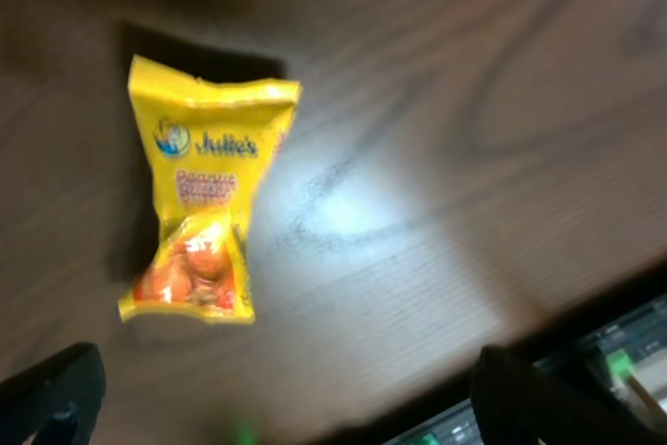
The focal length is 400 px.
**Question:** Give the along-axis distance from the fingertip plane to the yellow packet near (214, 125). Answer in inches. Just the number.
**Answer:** 3.2

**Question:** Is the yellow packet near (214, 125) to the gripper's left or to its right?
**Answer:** left

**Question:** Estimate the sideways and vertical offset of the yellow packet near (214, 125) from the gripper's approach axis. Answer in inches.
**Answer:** left by 1.0 / up by 1.5

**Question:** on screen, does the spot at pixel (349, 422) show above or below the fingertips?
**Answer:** below

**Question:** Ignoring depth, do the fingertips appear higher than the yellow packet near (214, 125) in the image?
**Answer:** no

